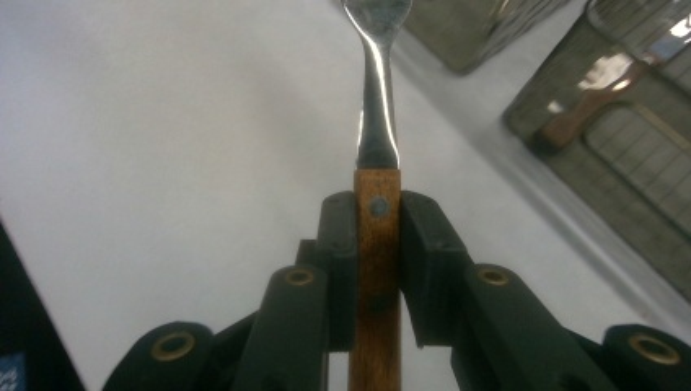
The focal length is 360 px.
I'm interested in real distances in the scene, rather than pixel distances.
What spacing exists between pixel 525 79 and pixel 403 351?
175mm

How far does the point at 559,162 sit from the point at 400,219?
143 mm

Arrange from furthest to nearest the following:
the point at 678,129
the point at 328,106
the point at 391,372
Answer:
the point at 328,106, the point at 678,129, the point at 391,372

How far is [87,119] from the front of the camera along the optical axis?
7.69 inches

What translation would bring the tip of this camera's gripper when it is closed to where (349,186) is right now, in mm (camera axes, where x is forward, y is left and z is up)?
(77, 6, 11)

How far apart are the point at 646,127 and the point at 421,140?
97mm

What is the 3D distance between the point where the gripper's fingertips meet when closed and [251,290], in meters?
0.09

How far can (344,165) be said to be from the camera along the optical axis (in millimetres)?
193

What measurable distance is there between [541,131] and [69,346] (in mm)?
249

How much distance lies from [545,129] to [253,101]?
0.519ft

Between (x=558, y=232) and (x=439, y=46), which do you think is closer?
(x=558, y=232)

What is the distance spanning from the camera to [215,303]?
0.547 ft

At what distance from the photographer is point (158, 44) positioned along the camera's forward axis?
0.703 ft

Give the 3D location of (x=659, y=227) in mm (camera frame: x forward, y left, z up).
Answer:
(161, -143, -15)

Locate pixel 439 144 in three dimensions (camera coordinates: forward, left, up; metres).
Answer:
(0.200, -0.053, 0.029)

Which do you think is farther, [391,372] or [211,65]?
[211,65]

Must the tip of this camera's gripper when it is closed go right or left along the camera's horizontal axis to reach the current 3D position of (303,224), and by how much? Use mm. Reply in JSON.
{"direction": "left", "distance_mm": 30}

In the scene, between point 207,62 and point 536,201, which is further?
point 207,62

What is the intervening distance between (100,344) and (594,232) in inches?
9.74

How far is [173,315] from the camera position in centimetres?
16.4

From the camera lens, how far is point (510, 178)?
0.19 m

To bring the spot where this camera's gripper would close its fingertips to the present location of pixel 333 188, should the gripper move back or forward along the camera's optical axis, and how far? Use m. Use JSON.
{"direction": "forward", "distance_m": 0.076}

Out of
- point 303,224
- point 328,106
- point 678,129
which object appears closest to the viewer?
point 678,129

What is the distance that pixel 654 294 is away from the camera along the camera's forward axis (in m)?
0.17

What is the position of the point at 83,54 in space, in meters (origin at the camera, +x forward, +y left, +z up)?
(0.210, 0.156, 0.084)

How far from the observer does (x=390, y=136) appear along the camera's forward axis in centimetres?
8.9

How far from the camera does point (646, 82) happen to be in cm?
12.9
